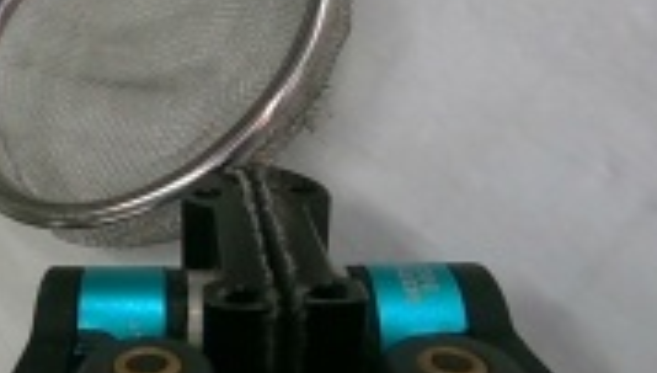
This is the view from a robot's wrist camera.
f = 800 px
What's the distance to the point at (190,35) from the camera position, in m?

0.127m.

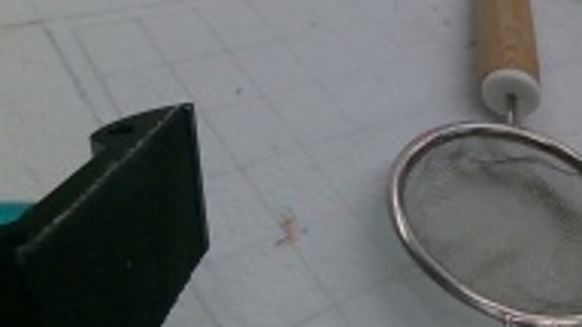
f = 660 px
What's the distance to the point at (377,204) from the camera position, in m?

0.175m.

